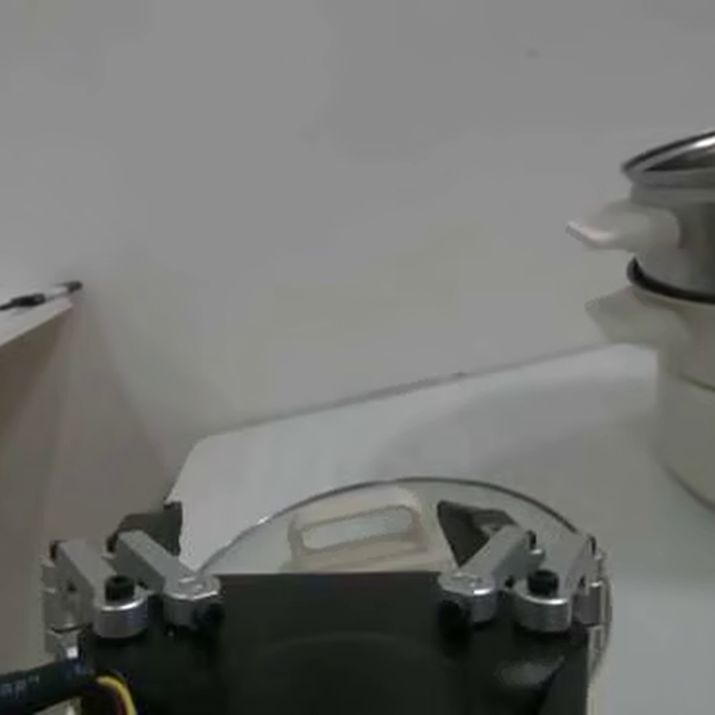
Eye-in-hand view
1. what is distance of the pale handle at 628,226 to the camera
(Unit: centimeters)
About 37.2 cm from the camera.
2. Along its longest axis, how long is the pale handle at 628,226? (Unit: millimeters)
Around 61 mm long.
